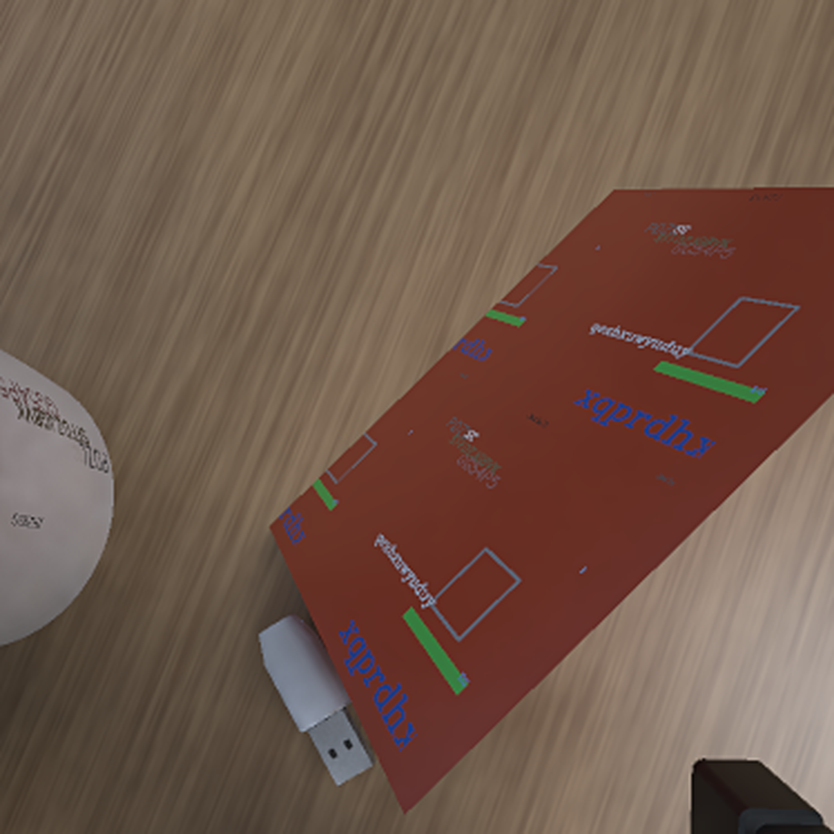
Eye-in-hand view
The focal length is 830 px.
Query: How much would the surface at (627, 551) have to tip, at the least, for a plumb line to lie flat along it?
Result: 37 deg
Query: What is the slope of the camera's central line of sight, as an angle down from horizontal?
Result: 77 deg
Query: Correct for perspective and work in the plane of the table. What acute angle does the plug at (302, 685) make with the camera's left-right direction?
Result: 58 deg
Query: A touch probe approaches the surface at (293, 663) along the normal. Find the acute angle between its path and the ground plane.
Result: 89 deg
